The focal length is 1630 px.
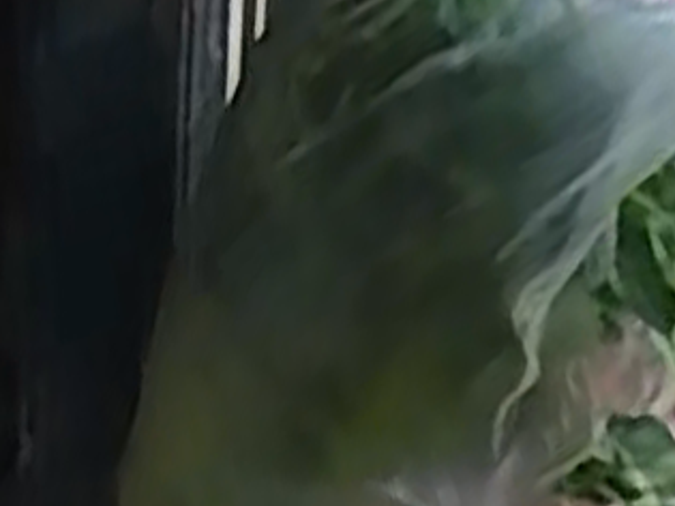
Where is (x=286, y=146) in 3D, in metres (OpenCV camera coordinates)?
(-0.025, -0.050, 0.780)

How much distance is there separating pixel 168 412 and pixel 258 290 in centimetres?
11.5

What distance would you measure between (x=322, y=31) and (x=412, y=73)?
0.069m

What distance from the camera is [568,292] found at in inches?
26.30

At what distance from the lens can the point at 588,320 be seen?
67.8cm

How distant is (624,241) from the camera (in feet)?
2.335

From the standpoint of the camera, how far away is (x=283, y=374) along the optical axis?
83.0 cm

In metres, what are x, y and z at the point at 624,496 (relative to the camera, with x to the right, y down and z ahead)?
(0.131, 0.113, 0.777)

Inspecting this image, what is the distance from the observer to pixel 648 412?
2.723ft

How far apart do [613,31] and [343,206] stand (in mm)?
138

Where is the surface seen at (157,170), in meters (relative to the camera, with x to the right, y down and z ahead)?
(-0.120, -0.055, 1.083)

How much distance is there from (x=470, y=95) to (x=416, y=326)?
0.105 metres

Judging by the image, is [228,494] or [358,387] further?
[228,494]

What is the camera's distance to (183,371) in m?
0.879

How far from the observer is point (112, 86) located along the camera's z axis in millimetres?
1065

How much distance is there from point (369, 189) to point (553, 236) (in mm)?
106

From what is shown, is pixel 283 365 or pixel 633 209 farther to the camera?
pixel 283 365

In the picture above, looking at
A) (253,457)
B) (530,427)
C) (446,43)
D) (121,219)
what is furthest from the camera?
(121,219)

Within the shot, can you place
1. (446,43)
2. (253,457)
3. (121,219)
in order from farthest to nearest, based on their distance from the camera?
(121,219)
(253,457)
(446,43)

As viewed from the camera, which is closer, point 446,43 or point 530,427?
point 530,427

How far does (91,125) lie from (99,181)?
0.042 metres

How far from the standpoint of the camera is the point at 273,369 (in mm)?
834

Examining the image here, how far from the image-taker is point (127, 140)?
3.547ft
